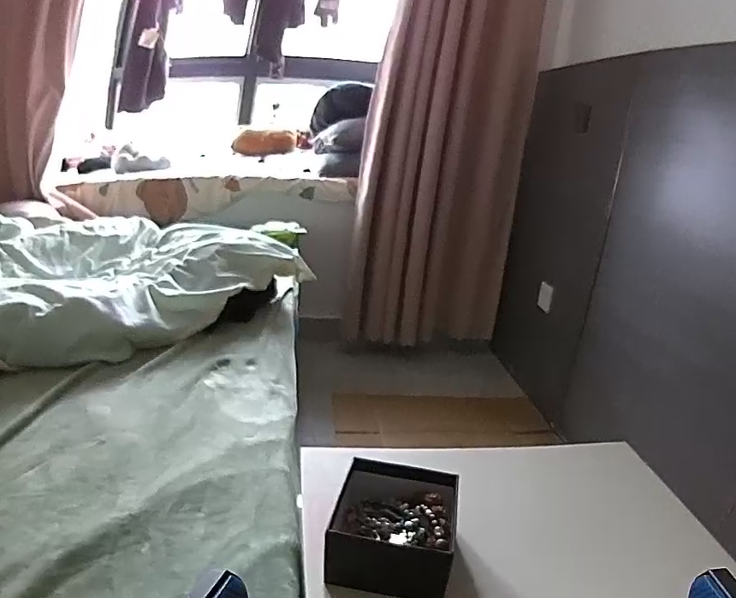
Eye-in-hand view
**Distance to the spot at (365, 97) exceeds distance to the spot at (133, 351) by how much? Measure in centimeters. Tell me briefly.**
Estimated 123.3 centimetres.

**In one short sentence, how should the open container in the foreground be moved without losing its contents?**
It should be kept upright and level while being moved, so that the small items inside do not spill.

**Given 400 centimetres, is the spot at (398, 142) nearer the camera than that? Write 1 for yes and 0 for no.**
1

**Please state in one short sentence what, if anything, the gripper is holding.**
The gripper is not holding anything.

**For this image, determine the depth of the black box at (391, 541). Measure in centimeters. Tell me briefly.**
Close to 39.7 centimetres.

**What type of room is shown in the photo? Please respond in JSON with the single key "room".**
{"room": "bedroom"}

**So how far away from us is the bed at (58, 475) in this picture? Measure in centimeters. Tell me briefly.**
49.0 centimetres from the camera.

